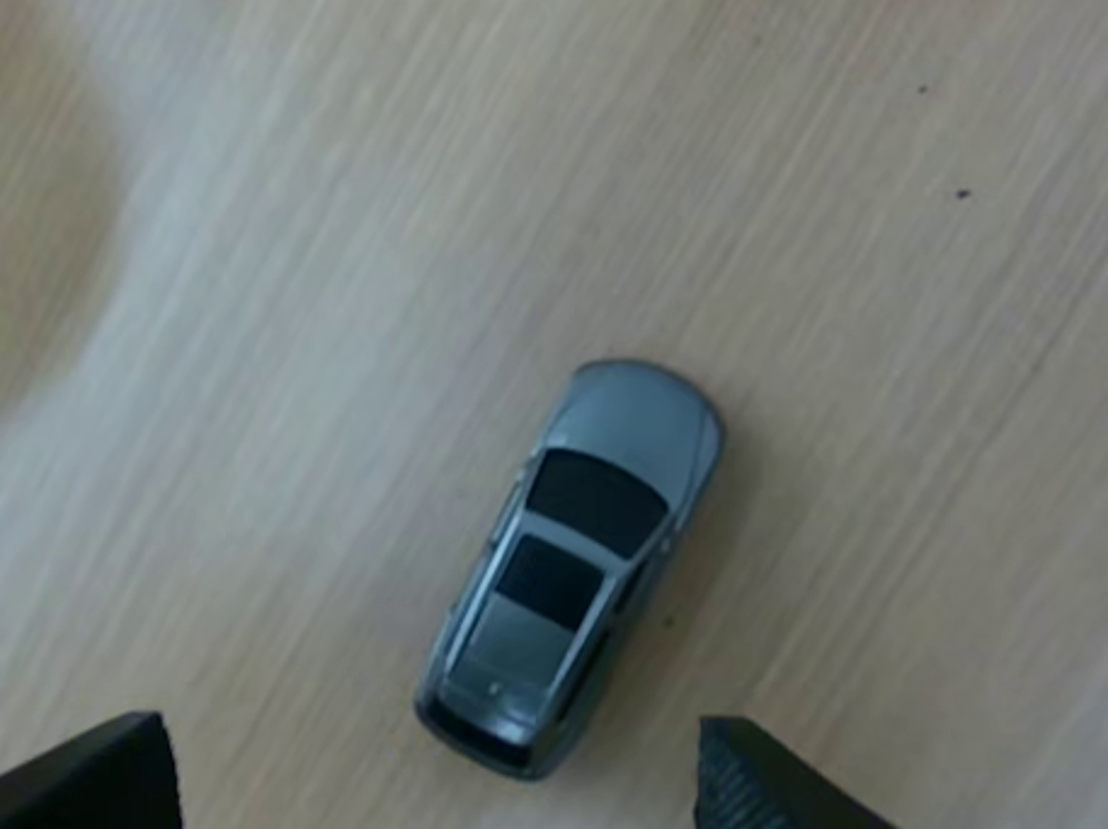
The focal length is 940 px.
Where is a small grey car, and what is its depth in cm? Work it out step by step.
Pixel: (568, 565)
Opposite edges: (472, 755), (669, 371)
Apparent size = sqrt((669 - 472)**2 + (755 - 371)**2) = 432 px
Real size ~ 6.4 cm
Distance = focal length * real size / apparent size = 940 * 6.4 / 432 = 13.9 cm
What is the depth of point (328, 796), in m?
0.16
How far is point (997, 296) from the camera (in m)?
0.14
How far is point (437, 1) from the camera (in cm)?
17.0
